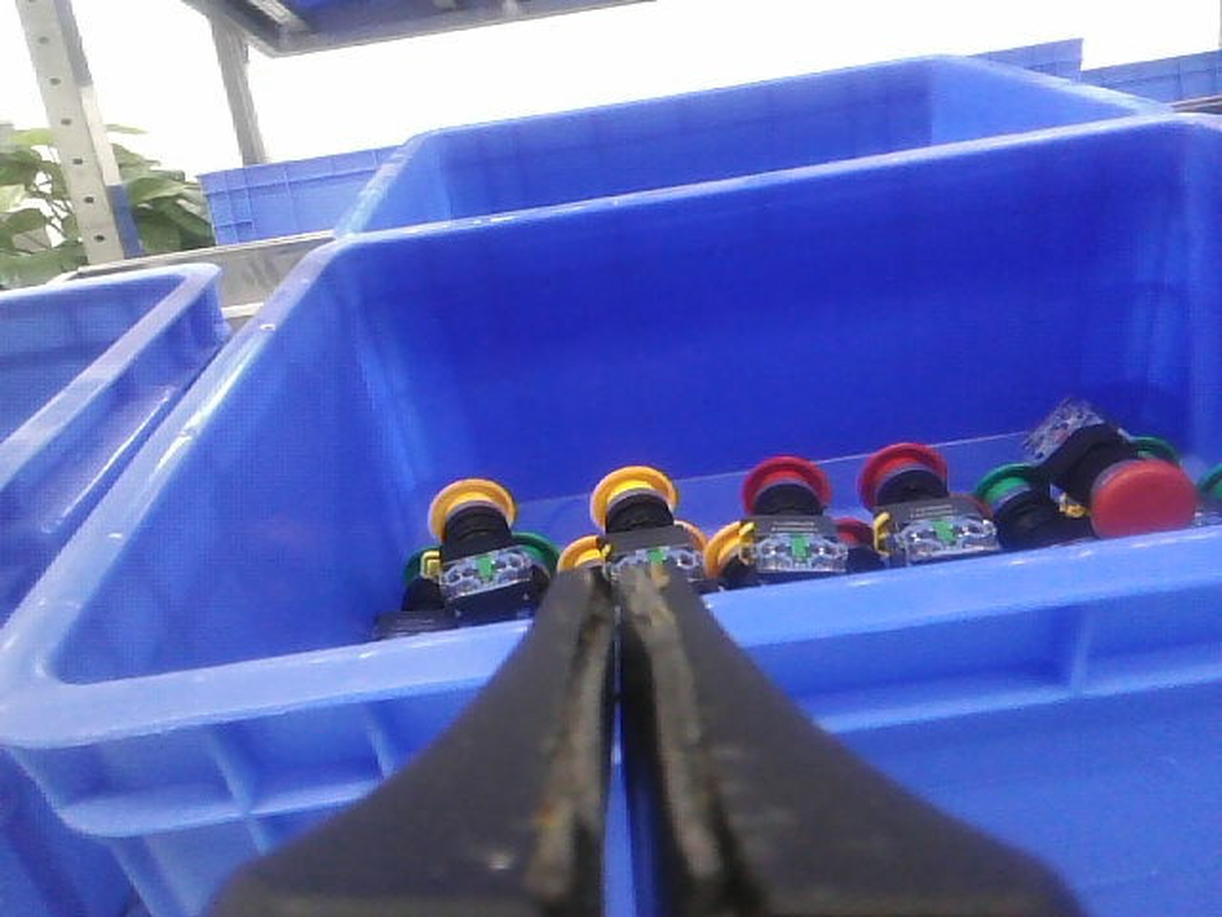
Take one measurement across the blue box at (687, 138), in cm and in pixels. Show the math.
Physical size ≈ 42.6 cm
Endpoints: (366, 187), (1065, 82)
Size in the image = √((1065 - 366)² + (187 - 82)²) = 707 px
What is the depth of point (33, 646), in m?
0.193
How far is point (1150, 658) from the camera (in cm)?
18.1
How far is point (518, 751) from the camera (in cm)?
7.7
